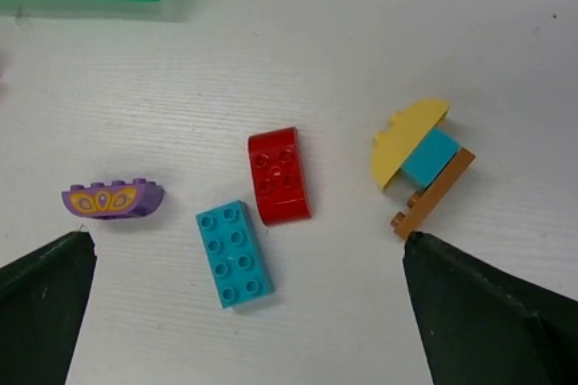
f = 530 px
If you measured the purple brick at pixel (121,199) with a tape, what would you get along its longest side? Report lengths in centimetres. Answer in JSON.

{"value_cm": 6.7}

In the real world, how wide is the purple brick at pixel (121,199)? Report lengths in centimetres. Answer in JSON.

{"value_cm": 2.5}

